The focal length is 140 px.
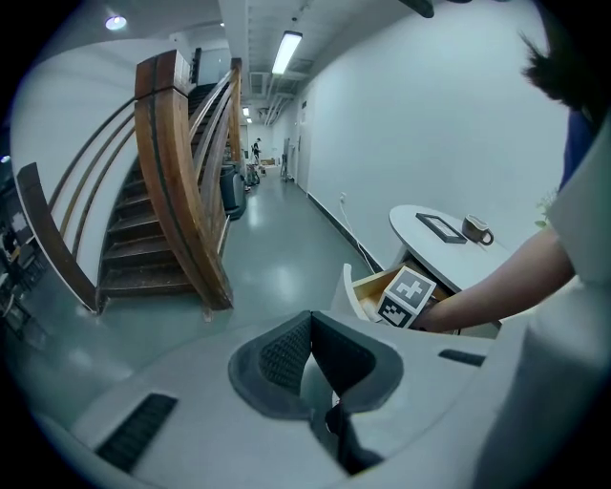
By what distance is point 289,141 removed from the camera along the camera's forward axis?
10.473 feet

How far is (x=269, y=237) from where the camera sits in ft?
5.12

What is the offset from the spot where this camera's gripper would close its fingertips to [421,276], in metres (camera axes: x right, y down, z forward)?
(0.177, 0.002, 0.088)

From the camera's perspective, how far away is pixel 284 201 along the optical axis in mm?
2451

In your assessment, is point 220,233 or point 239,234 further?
point 239,234

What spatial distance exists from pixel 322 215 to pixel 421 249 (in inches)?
74.32

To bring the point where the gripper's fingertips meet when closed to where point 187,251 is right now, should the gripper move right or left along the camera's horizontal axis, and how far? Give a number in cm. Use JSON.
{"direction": "left", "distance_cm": 55.3}

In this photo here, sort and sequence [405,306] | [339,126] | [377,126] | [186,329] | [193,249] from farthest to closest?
1. [339,126]
2. [377,126]
3. [186,329]
4. [193,249]
5. [405,306]

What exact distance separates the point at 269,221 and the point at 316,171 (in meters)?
1.13

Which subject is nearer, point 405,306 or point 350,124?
point 405,306

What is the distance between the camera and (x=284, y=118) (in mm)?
3822

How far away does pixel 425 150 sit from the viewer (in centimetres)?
62.3

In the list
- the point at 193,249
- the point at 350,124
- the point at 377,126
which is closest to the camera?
the point at 193,249

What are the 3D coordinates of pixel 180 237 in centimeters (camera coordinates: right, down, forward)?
(-53.9, -2.2, 49.4)

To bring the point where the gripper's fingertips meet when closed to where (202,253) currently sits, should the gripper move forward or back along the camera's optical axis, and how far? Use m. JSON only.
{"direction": "forward", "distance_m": 0.465}

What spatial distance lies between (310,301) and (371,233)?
0.78m

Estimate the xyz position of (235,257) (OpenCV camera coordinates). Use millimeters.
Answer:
(-683, 139, 1261)

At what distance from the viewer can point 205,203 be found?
30.94 inches

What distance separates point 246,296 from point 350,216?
124.6cm

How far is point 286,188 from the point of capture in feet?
10.19

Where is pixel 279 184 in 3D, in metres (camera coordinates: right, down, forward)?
(-0.714, -1.415, 3.355)

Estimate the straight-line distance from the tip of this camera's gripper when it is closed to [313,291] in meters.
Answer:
0.99

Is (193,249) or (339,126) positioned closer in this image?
(193,249)

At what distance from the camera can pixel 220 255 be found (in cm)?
117.9

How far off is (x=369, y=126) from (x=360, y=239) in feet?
3.43

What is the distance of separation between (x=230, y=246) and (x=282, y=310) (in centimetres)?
87.8

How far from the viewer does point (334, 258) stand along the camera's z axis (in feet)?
4.50
